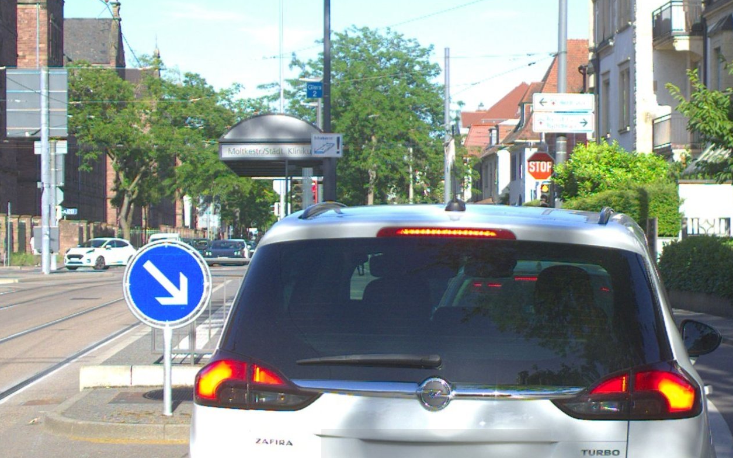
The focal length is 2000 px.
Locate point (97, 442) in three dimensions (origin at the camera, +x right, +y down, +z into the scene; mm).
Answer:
(-1964, 1547, 14623)

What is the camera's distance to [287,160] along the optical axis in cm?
3296

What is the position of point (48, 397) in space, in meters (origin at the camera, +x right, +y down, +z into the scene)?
(-2.95, 1.55, 18.60)

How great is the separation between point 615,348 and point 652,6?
62027mm

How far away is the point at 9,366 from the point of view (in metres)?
22.9

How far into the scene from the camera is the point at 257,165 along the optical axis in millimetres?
35648

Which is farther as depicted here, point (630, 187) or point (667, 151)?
point (667, 151)

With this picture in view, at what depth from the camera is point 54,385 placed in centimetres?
1988

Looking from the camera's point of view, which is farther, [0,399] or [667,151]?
[667,151]

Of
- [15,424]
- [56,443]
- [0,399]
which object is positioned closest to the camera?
[56,443]

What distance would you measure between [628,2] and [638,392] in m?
68.8

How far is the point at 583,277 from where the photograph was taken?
640 cm

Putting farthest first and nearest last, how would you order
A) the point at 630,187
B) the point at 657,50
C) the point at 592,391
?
the point at 657,50 → the point at 630,187 → the point at 592,391

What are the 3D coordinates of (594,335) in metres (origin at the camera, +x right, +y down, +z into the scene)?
(0.72, 0.33, 6.25)

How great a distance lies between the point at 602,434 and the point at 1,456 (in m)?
8.16

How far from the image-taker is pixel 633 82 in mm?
71214

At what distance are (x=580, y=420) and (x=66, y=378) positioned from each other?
15.0 m

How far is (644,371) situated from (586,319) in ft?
0.79

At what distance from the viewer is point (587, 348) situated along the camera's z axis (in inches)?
245

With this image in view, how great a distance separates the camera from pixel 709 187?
45.7 metres

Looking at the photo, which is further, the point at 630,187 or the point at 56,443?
the point at 630,187

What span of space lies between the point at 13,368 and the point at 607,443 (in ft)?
55.7

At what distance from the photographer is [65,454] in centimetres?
1419
